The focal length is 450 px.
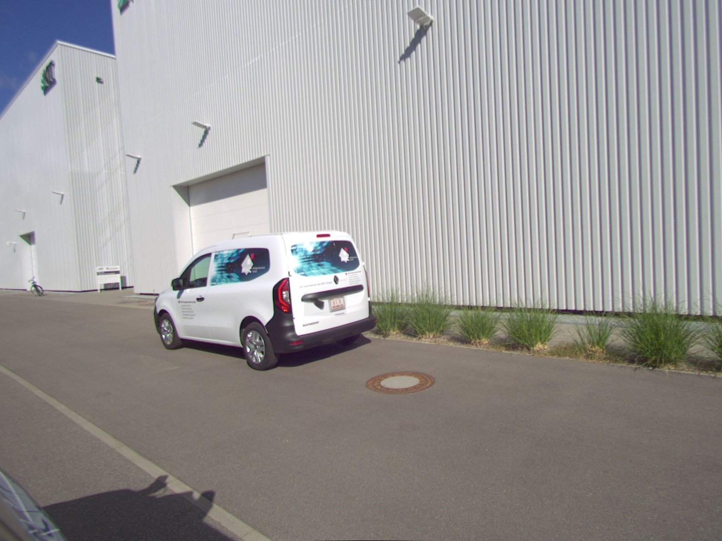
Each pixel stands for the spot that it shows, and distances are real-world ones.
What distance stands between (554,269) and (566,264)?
0.72 feet

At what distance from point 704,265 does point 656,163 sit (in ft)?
5.35

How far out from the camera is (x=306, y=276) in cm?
575

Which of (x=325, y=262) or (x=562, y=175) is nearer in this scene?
(x=325, y=262)

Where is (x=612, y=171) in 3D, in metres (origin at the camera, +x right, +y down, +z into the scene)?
(4.09, -1.57, 7.23)

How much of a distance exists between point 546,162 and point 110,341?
8974 millimetres

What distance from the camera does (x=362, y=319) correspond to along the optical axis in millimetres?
6306

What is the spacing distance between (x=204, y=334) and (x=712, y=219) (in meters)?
7.72

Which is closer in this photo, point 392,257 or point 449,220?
point 449,220

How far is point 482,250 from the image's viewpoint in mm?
8921

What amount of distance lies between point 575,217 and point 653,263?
1398 millimetres

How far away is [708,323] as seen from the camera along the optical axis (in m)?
4.56

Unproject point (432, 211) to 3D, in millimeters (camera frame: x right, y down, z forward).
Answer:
(1534, -1229, 9636)

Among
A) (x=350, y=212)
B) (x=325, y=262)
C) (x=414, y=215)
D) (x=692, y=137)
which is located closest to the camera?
(x=325, y=262)

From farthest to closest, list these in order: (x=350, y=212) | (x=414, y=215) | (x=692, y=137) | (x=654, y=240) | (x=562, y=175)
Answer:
(x=350, y=212), (x=414, y=215), (x=562, y=175), (x=654, y=240), (x=692, y=137)

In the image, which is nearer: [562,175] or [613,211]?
[613,211]

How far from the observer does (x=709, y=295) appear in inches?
255

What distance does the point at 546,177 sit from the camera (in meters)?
7.94

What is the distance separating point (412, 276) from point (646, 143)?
5.02 metres

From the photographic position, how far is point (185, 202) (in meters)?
18.4

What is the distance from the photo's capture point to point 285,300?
5.67 m

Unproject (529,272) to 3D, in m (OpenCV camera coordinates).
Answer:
(3.14, 0.04, 8.26)

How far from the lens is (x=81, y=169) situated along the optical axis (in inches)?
1078
